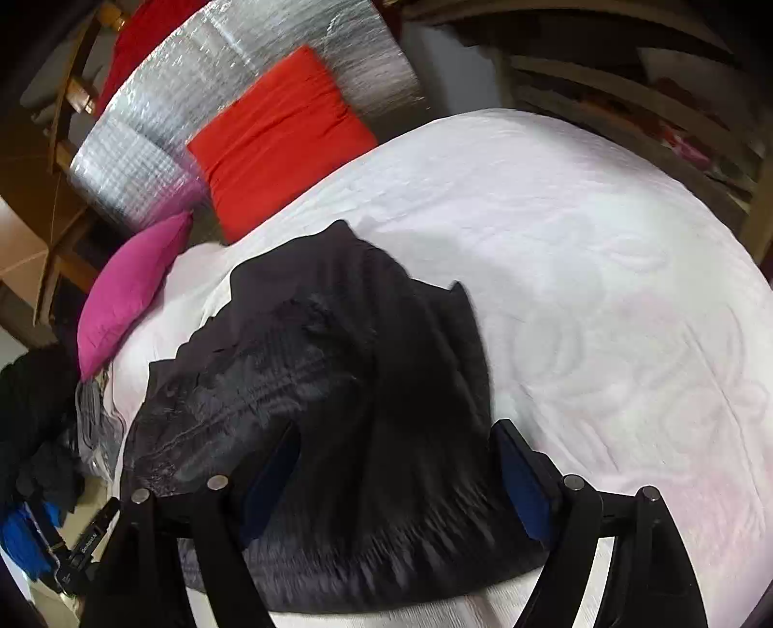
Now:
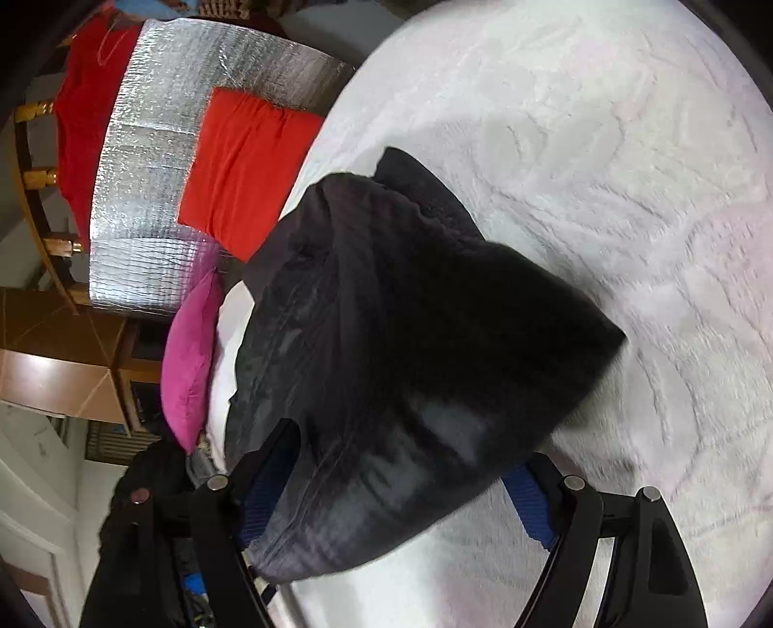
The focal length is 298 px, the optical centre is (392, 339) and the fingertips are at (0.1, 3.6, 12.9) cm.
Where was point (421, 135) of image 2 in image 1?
[478, 267]
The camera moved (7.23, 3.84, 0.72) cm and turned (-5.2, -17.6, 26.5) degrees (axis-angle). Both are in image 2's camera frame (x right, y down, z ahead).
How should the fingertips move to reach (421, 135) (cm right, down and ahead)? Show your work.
Match in image 1: (478, 267)
Lens distortion: large, but it has little effect on this depth
With the camera's turn undone = (478, 267) rotated by (5.2, 17.6, -26.5) degrees = (534, 167)
Shift in x = 534 - 421 = 113 px
Pixels from centre = 534 - 392 = 142 px
Depth = (focal length × move right - pixels from centre × move ahead) / shift = (298 × 7.23 - 142 × 0.72) / 113 = (2154.54 - 102.24) / 113 = 2052.3 / 113 = 18.2 cm
Right of the camera ≈ 2.1 cm
Down from the camera ≈ -15.1 cm
Offset = (right, down, depth) - fingertips = (2.1, -15.1, 18.2) - (0.1, 3.6, 12.9) = (2.0, -18.7, 5.3) cm
Between the fingers? no
